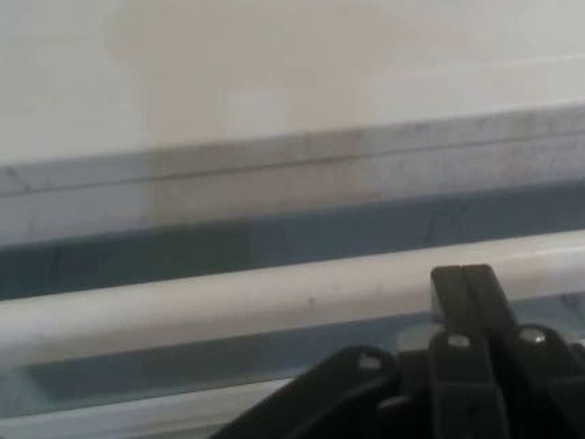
Q: Point (396,177) is how far from the camera?
A: 30.2 cm
Q: What is the depth value of point (156,240)?
A: 33.1 cm
Q: What depth does the camera see point (34,419) at?
A: 46.6 cm
Q: Using depth, how far is point (44,21) from point (222,213)?
A: 9.4 cm
